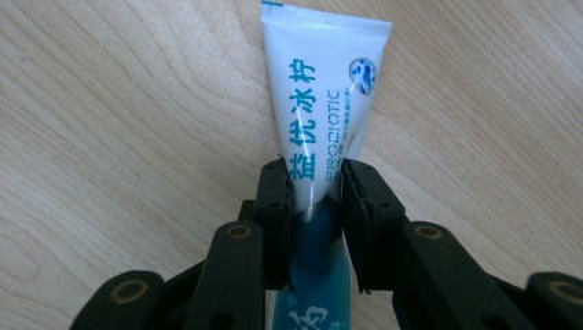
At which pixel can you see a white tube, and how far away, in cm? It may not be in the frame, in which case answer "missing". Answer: (323, 103), 9 cm
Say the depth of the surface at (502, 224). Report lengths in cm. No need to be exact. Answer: 13
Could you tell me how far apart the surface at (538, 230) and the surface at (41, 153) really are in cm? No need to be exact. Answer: 20
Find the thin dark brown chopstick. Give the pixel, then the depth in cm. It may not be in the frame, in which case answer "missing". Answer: missing
